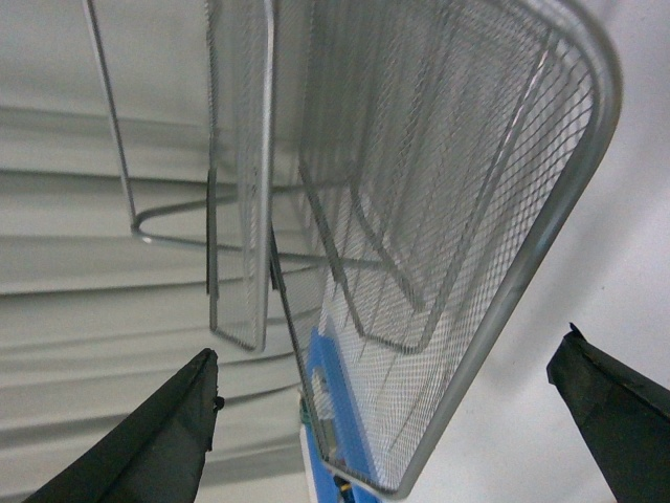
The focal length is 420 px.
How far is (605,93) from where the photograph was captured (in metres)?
0.098

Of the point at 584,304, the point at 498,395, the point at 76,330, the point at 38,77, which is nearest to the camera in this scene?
the point at 584,304

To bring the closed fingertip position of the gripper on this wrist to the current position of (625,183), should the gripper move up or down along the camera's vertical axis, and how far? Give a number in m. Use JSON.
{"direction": "up", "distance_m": 0.056}

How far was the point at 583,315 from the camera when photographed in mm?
216

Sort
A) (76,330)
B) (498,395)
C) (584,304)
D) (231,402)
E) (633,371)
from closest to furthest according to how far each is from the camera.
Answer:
(633,371) < (584,304) < (498,395) < (76,330) < (231,402)

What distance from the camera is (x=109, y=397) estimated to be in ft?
2.413

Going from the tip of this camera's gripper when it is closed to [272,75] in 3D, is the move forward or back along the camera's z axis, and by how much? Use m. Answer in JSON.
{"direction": "forward", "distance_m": 0.049}

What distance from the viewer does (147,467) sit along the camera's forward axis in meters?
0.070

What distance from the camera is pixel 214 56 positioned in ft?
1.463

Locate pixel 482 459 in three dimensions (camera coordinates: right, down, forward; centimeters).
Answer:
(11.0, 15.2, 31.1)

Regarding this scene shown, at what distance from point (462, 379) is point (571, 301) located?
10.2cm

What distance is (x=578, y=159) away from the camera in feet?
0.352

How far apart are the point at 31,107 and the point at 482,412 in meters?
0.520

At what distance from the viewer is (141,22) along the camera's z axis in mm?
414

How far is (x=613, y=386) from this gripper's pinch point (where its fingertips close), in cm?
5.1

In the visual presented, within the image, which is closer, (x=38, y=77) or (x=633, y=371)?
(x=633, y=371)

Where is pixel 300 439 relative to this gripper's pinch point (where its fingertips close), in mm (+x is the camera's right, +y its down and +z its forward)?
(-92, 424, 914)

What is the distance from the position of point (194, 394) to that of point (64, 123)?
48.3 cm

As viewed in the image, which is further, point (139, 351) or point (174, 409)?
point (139, 351)

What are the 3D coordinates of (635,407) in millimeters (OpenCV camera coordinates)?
(56, 28, 76)

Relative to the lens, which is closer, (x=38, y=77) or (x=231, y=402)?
(x=38, y=77)

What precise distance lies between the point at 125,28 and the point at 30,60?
0.097m

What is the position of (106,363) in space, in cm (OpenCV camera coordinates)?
(-37.8, 17.6, 68.3)

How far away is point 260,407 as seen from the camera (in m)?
0.894

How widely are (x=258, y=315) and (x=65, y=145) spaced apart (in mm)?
354

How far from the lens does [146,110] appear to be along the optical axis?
18.33 inches

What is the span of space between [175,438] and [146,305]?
0.600 metres
